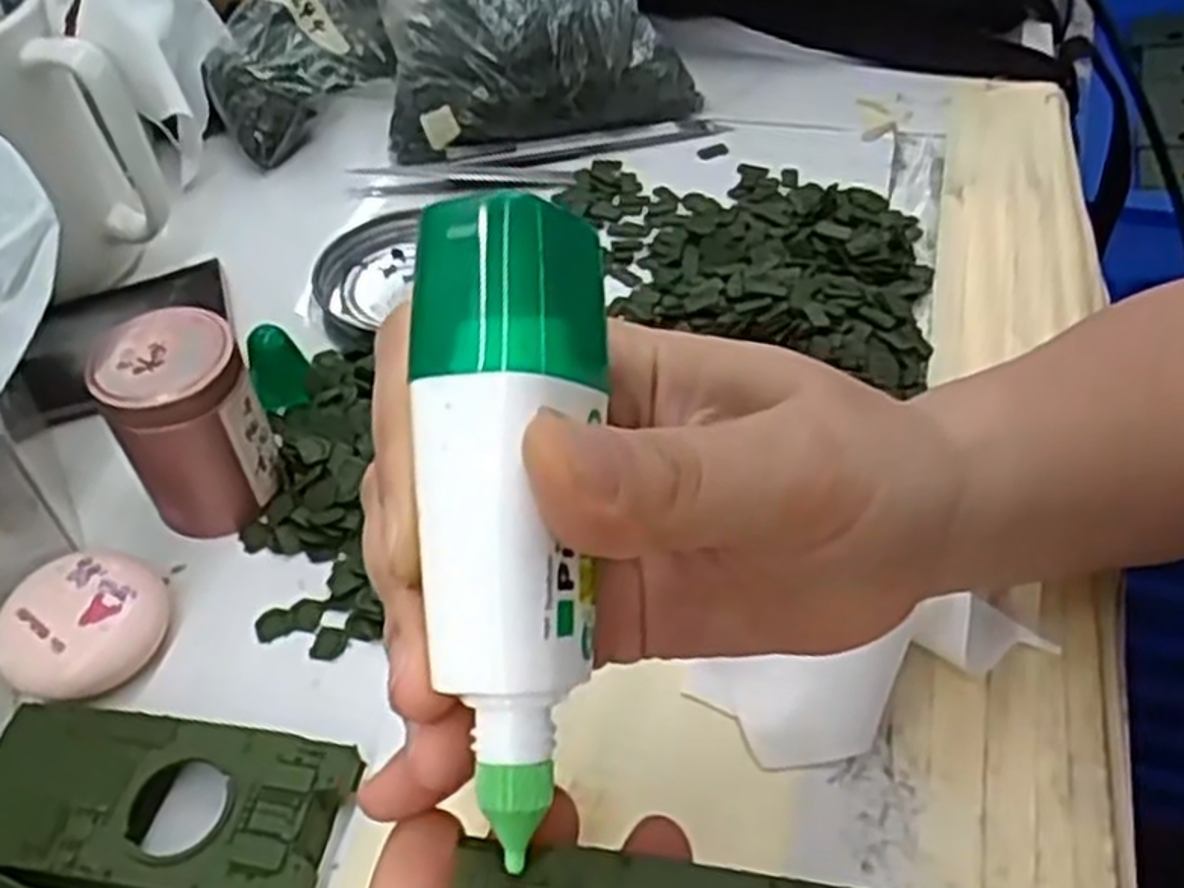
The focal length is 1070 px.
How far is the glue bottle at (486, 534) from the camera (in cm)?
16.2
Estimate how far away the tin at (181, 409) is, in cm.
34.9
